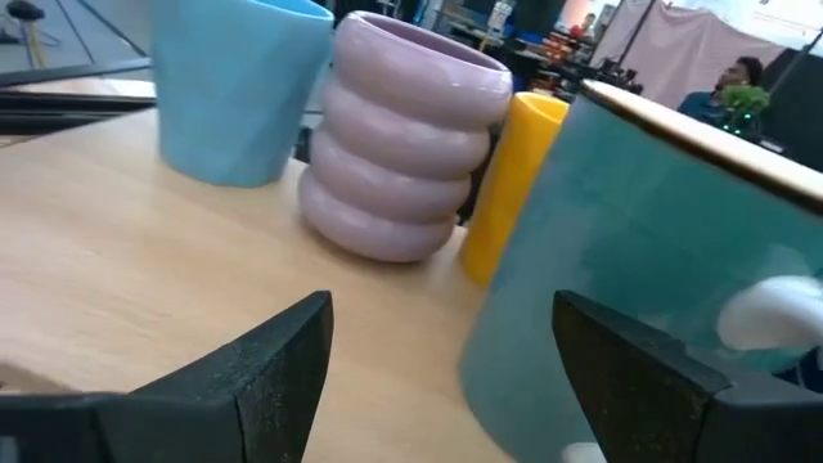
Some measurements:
To land the fingertips on the mug @ (670, 212), translate the gripper 52 millimetres right, 26 millimetres up and 2 millimetres back.
The white handle @ (769, 319) is positioned to the gripper's right.
The distance from the camera to the white handle @ (769, 319) is 89 millimetres.
